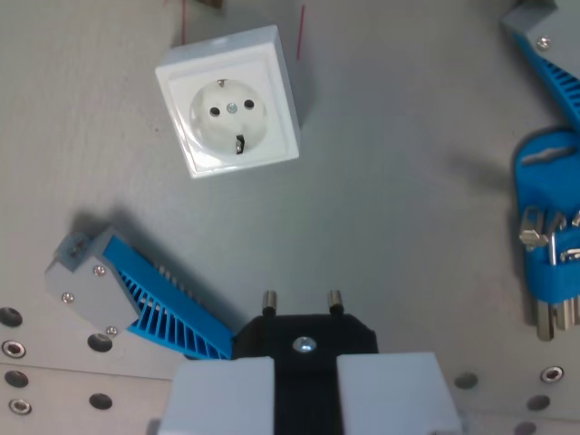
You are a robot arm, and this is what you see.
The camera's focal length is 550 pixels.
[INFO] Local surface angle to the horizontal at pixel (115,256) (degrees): 90°
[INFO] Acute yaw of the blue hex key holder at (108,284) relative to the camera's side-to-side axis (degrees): 49°
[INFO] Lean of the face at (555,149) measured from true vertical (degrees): 73°
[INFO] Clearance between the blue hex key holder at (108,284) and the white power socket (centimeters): 8 centimeters
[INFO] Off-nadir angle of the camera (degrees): 28°
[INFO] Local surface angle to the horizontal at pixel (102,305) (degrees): 1°
